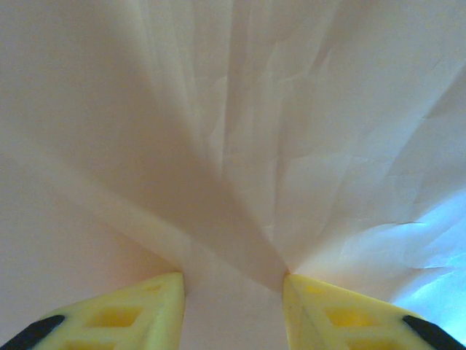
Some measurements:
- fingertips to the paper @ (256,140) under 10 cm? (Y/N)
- Y
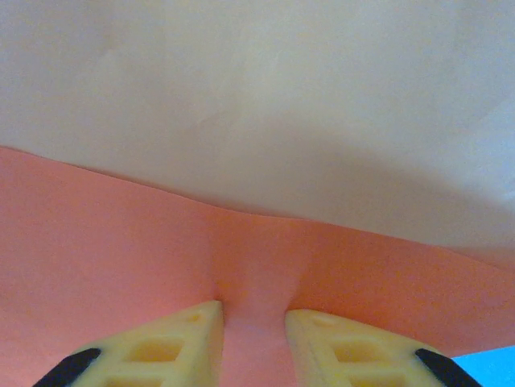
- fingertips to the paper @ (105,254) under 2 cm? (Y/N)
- N
